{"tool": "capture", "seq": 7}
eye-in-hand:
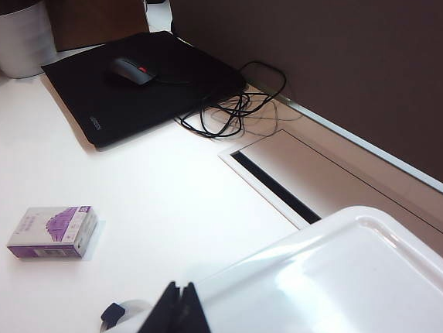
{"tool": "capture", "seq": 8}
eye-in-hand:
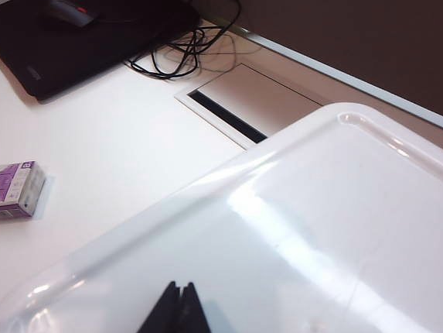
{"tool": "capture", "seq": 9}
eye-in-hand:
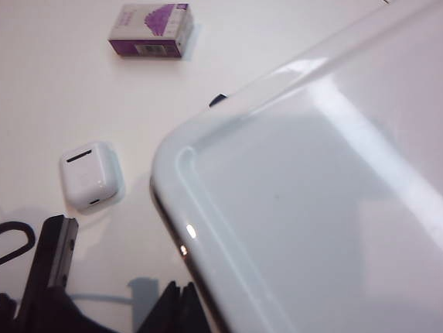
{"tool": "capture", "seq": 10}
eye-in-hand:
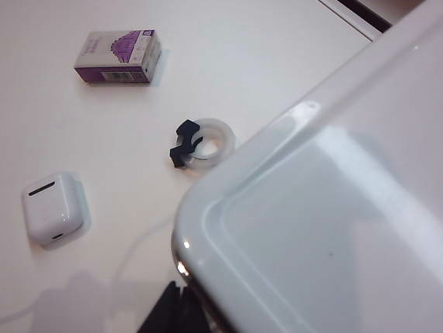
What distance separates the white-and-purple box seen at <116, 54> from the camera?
348 millimetres
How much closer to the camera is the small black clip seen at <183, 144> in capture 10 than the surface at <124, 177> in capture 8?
74 millimetres
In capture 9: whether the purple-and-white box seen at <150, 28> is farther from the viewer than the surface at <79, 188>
yes
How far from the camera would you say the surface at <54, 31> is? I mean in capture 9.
422 millimetres
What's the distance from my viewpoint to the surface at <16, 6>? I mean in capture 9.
466 millimetres
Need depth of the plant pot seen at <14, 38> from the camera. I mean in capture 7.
697 millimetres
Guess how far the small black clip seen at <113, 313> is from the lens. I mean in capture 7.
303 millimetres
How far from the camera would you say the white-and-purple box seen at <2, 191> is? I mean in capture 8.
327 millimetres
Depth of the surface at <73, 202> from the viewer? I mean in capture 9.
278 millimetres
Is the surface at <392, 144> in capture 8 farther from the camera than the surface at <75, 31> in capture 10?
no
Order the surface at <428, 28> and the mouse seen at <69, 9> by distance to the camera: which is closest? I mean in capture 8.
the surface at <428, 28>
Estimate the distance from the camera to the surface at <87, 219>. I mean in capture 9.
287 millimetres
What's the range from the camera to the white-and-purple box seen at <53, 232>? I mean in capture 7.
367 millimetres
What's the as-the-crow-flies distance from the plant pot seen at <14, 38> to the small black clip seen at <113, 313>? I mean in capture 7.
636 millimetres
